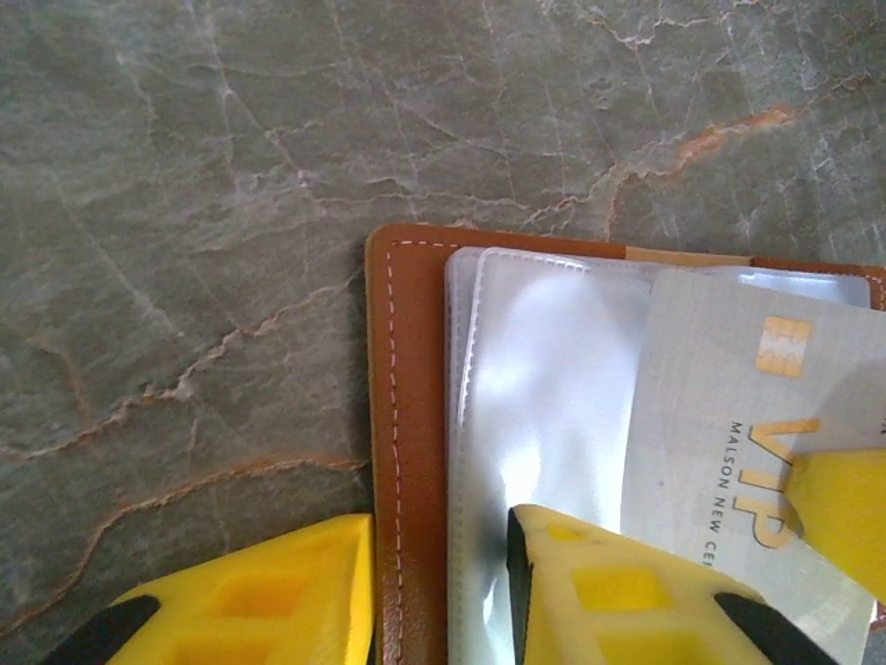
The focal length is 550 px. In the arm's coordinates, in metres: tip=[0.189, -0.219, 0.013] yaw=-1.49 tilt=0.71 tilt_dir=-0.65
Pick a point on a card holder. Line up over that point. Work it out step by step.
Card holder: pixel (402, 416)
Going straight down, the gripper lands at: (443, 535)
Gap right in the image ≈ -0.007 m
Gap up in the image ≈ 0.021 m
Image right, in the arm's axes = (cos(yaw), sin(yaw)) = (cos(-1.49), sin(-1.49)) = (0.081, -0.997)
Image up, in the arm's axes = (-sin(yaw), cos(yaw)) = (0.997, 0.081)
Move = gap right · image right + gap up · image up = -0.007 · (0.081, -0.997) + 0.021 · (0.997, 0.081) = (0.020, 0.009) m
Target = tip + move = (0.189, -0.219) + (0.020, 0.009) = (0.209, -0.210) m
Distance to move = √(0.020² + 0.009²) = 0.022 m
Lined up before the move (within 0.02 m)? 0.022 ≥ 0.02, so no
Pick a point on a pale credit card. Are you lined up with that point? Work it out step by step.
Pale credit card: pixel (720, 402)
Going straight down, the gripper lands at: (443, 535)
Gap right in the image ≈ 0.054 m
Gap up in the image ≈ 0.021 m
Image right, in the arm's axes = (cos(yaw), sin(yaw)) = (cos(-1.49), sin(-1.49)) = (0.081, -0.997)
Image up, in the arm's axes = (-sin(yaw), cos(yaw)) = (0.997, 0.081)
Move = gap right · image right + gap up · image up = 0.054 · (0.081, -0.997) + 0.021 · (0.997, 0.081) = (0.025, -0.052) m
Target = tip + move = (0.189, -0.219) + (0.025, -0.052) = (0.214, -0.271) m
Distance to move = √(0.025² + (-0.052)²) = 0.058 m
Lined up (within 0.02 m)? 0.058 ≥ 0.02, so no
